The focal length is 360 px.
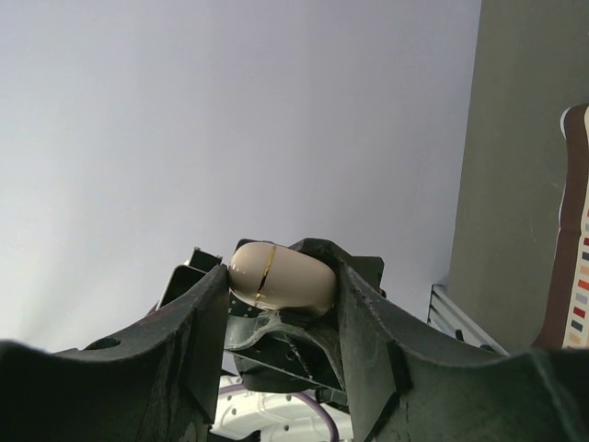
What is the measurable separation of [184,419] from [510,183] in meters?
0.521

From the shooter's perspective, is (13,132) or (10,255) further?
(10,255)

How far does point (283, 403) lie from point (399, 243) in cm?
41.5

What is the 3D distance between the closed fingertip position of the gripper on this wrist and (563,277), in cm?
36.8

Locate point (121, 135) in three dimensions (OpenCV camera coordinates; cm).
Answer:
(-32.1, -16.4, 66.5)

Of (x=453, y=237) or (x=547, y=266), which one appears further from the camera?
(x=453, y=237)

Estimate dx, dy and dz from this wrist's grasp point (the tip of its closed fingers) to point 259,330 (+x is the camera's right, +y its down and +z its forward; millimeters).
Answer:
(-13, 32, 27)

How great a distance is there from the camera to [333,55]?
2.088ft

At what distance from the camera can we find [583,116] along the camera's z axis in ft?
1.124

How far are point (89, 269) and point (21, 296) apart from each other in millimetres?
159

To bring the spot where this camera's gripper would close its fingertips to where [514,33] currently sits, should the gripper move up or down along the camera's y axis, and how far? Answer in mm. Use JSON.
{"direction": "up", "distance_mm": 279}

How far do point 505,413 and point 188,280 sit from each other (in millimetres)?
251

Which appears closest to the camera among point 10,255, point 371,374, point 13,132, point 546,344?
point 371,374

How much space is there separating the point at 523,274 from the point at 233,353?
396 millimetres

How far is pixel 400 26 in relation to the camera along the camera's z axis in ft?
2.049

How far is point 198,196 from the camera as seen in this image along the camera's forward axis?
0.684m

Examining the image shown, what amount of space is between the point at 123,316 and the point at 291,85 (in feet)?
1.843

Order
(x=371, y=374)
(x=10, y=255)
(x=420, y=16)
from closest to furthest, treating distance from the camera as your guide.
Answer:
(x=371, y=374) < (x=420, y=16) < (x=10, y=255)

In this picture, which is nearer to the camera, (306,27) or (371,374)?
(371,374)

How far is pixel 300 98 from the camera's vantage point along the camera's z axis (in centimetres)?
65.0

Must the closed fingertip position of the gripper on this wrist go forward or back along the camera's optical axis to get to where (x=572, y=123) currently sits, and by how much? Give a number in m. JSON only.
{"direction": "forward", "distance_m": 0.206}

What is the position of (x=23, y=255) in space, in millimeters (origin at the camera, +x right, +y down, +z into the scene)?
(-539, 63, 710)

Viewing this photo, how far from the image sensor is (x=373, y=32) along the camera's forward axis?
0.628 m

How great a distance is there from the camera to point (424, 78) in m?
0.638

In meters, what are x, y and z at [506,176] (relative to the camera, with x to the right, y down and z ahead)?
(0.291, -0.065, 0.490)

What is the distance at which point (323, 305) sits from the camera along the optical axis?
0.445ft

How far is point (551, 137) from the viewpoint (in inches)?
15.93
